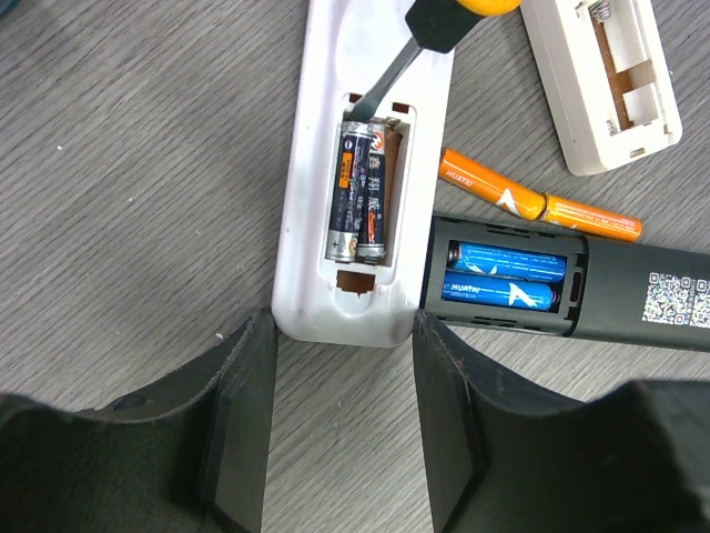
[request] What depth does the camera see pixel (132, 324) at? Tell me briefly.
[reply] I'd say 144 mm.
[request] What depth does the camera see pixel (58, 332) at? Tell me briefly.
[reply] I'd say 140 mm.
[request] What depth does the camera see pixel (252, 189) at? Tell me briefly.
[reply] I'd say 148 mm.
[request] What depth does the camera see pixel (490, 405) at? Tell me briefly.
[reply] I'd say 67 mm.
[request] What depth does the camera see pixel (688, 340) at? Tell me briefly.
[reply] I'd say 170 mm.
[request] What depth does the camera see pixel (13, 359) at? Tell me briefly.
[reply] I'd say 138 mm.
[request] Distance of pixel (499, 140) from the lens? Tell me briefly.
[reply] Close to 163 mm.
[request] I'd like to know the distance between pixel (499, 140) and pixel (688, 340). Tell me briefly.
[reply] Roughly 109 mm in a straight line.
